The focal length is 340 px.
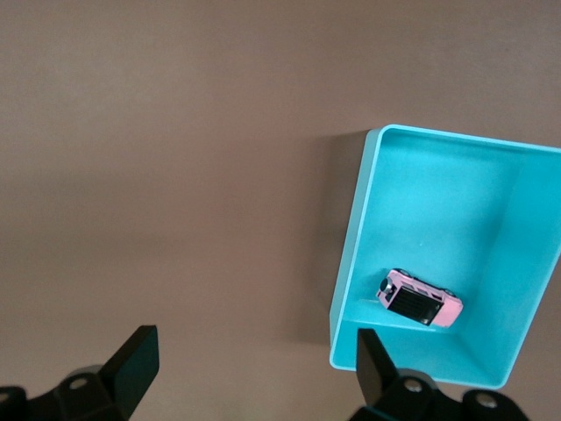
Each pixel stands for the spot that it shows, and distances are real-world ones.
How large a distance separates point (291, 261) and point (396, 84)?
0.935 ft

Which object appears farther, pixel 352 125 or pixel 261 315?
pixel 261 315

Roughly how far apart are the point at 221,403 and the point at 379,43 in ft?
2.046

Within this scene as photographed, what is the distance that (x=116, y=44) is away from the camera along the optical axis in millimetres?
431

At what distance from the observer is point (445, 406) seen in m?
0.101

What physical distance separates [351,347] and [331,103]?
1.134ft

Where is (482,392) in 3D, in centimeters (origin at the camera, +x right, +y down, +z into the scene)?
(5.8, 5.3, 9.8)

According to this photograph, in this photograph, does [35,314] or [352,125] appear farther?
[35,314]

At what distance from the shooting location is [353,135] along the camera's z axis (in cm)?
45.5

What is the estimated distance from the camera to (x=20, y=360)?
58.4cm

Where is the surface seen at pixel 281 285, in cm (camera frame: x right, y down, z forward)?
(-0.1, 11.4, 52.6)

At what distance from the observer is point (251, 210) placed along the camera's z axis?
49.2cm

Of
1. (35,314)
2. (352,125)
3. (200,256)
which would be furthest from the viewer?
(35,314)

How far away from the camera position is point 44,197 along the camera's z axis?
1.624 feet

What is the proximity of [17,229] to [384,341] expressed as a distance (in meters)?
0.582

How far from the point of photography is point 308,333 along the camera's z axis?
551 mm

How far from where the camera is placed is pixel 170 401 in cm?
60.1

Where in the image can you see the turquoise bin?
[351, 254]

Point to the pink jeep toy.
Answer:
(419, 299)
